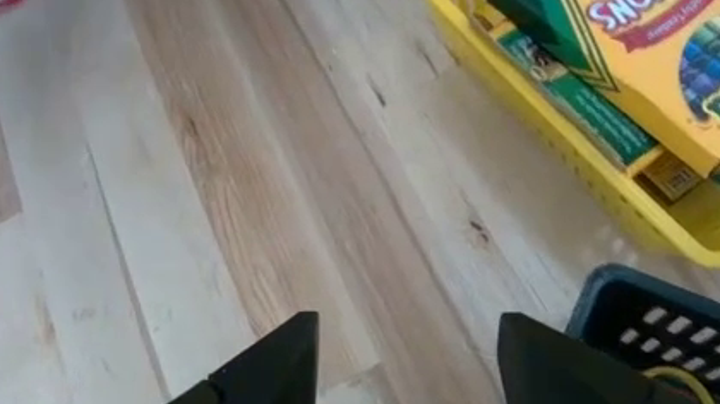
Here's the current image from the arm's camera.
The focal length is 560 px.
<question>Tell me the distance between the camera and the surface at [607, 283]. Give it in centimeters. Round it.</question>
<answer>15 centimeters</answer>
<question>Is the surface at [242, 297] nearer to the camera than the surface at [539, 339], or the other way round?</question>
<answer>the surface at [539, 339]</answer>
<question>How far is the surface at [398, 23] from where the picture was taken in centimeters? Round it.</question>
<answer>26 centimeters</answer>
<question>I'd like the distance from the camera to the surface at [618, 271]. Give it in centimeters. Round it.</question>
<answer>15 centimeters</answer>
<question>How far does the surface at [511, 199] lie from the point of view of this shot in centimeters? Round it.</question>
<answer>22 centimeters</answer>
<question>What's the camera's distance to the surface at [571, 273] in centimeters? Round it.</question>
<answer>21 centimeters</answer>
